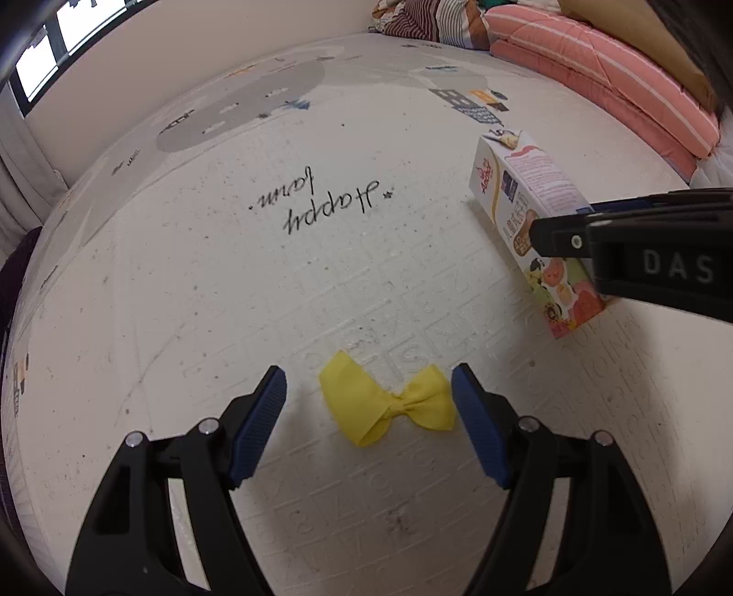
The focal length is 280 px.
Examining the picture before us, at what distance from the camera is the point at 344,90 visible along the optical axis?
1.003 ft

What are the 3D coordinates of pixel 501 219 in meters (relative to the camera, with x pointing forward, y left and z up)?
(0.149, -0.079, 0.046)

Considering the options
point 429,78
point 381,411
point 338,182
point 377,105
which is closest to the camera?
point 381,411

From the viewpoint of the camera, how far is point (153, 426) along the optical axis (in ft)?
0.43

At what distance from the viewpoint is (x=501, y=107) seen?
268mm

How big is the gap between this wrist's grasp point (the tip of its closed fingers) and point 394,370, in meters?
0.02

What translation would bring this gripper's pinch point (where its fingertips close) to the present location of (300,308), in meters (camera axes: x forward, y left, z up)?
(0.032, 0.040, 0.028)

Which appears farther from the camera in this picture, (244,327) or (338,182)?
(338,182)

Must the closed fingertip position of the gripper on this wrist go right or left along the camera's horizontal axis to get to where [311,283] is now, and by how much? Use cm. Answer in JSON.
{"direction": "left", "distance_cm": 3.4}

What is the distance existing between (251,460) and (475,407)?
3.10 inches

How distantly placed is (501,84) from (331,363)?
481 mm

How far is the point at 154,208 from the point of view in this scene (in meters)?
0.22

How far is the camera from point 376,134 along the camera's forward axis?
0.24 metres

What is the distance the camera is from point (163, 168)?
0.882 feet

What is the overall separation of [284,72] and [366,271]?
60.9 cm

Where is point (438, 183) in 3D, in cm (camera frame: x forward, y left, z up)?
(20.2, -5.4, 8.9)

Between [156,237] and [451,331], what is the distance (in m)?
0.26

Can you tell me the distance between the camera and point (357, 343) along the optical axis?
150 mm

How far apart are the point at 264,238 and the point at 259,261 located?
0.80 inches

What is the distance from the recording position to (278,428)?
0.431 feet

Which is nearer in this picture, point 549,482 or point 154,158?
point 549,482

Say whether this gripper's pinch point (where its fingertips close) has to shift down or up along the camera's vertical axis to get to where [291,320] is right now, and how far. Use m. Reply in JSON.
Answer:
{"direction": "up", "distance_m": 0.022}

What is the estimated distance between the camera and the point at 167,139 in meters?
0.37

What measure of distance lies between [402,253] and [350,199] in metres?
0.06

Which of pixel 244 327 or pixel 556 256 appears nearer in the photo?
pixel 556 256

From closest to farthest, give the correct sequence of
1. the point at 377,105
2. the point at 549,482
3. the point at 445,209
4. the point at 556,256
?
the point at 549,482, the point at 556,256, the point at 445,209, the point at 377,105

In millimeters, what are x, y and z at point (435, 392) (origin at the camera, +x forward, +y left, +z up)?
(131, -33, -47)
